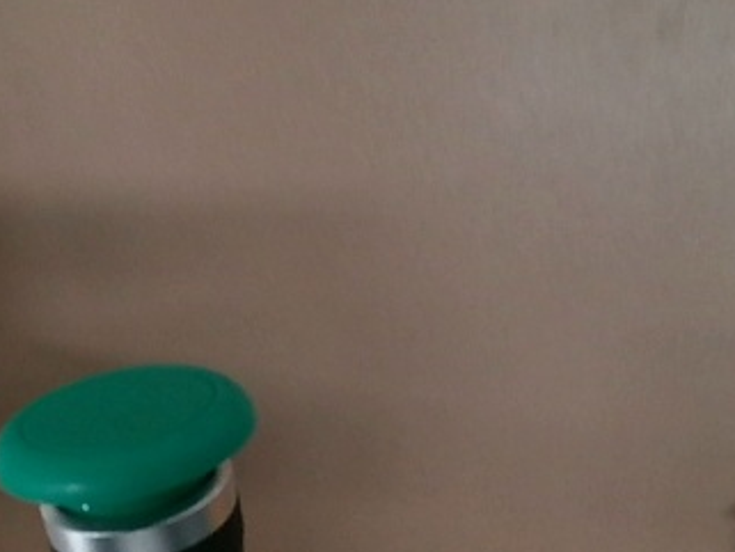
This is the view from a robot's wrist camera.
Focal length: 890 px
how much further back is the spot at pixel (147, 232) compared to the round green cap at pixel (124, 440)
In cm, please. 23.6 centimetres
Could you estimate how far the spot at pixel (323, 294) is from the camera? In cm, please. 35.3 centimetres
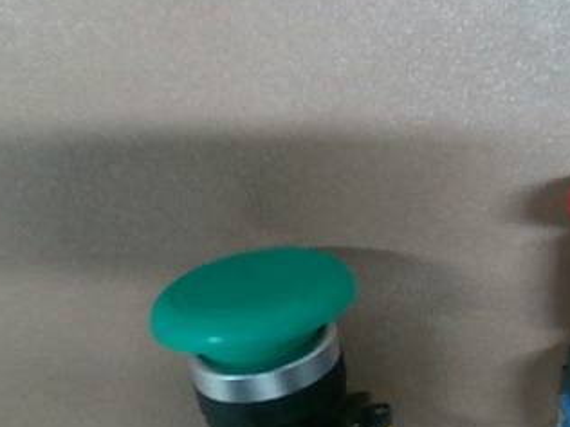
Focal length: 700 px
Could you estimate how far the green button at pixel (253, 305) is from the camera? In cm, please. 11.9 centimetres
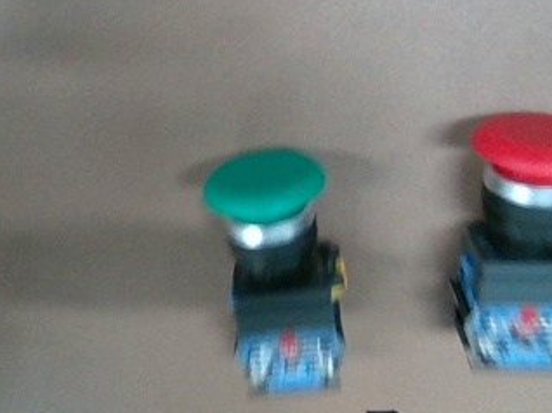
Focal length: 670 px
Could you estimate how far the green button at pixel (271, 190) is from the camera? In cm, please. 19.8 centimetres
